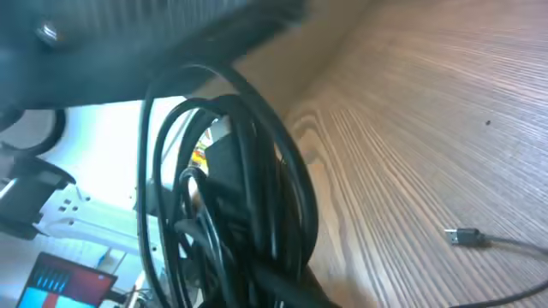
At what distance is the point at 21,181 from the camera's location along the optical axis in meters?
0.344

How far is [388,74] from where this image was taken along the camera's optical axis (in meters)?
0.491

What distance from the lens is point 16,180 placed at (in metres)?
0.342

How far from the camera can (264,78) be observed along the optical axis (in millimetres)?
807

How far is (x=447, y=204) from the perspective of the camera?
28.0 cm

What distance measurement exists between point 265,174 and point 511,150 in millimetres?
277

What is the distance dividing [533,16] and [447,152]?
0.575 ft

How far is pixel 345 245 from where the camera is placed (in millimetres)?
374

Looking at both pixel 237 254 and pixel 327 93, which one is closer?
pixel 237 254

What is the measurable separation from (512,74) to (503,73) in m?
0.011

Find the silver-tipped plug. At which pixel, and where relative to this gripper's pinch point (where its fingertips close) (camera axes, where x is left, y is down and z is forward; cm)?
(467, 237), offset (-17.6, 4.1, 15.2)

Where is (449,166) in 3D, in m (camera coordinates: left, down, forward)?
(-0.193, 0.014, 0.298)

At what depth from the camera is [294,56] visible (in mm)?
778

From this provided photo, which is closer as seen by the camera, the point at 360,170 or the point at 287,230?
the point at 287,230

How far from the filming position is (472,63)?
0.342 metres

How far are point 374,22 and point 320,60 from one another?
17.8 centimetres

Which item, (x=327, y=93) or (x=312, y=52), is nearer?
(x=327, y=93)

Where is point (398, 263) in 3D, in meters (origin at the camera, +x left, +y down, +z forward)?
(-0.135, 0.117, 0.292)
